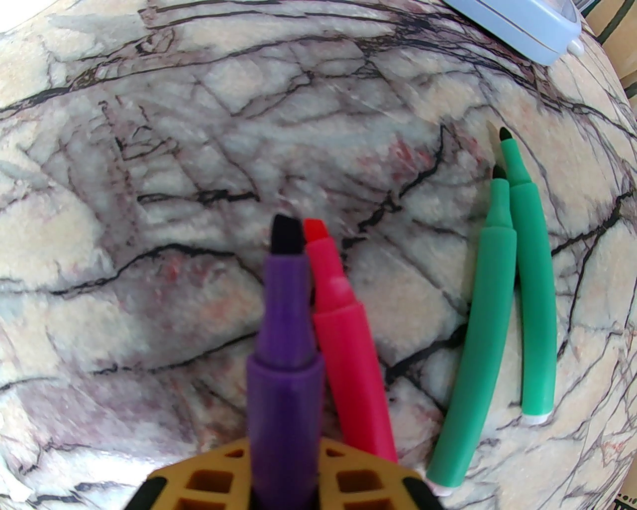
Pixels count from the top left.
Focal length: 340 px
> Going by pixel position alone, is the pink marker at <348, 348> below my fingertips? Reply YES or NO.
NO
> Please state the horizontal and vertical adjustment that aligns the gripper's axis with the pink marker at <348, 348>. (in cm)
1.4 right, 2.5 up
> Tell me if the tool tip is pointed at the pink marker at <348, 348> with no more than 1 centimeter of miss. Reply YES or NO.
NO
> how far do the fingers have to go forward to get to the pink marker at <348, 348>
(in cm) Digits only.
0.7
